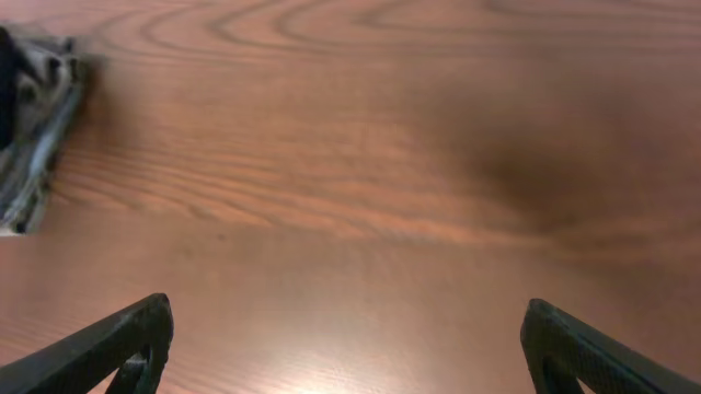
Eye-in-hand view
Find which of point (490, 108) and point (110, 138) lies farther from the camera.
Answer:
Point (110, 138).
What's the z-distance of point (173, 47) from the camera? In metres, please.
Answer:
0.457 metres.
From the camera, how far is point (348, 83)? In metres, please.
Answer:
0.379 metres.
